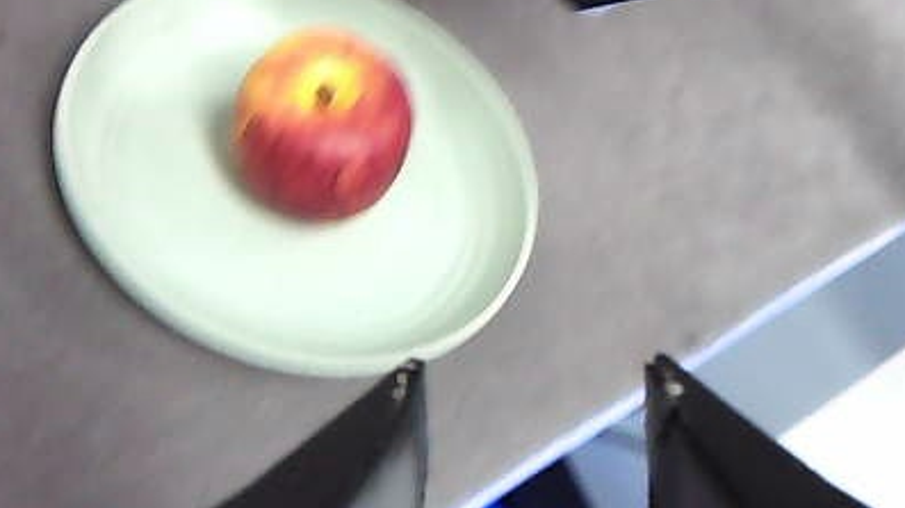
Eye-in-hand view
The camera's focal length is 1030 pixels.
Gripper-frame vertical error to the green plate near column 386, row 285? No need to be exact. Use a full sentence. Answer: In the gripper's own frame, the vertical correction needed to align with the green plate near column 386, row 285 is 122 millimetres down.
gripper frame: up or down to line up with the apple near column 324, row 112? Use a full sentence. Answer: In the tool frame, the vertical direction toward the apple near column 324, row 112 is down.
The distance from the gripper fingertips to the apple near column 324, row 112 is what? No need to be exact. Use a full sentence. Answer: The straight-line distance between the gripper tips and the apple near column 324, row 112 is 278 millimetres.
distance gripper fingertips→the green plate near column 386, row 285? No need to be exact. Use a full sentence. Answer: The green plate near column 386, row 285 sits 311 millimetres from the gripper's fingertips.
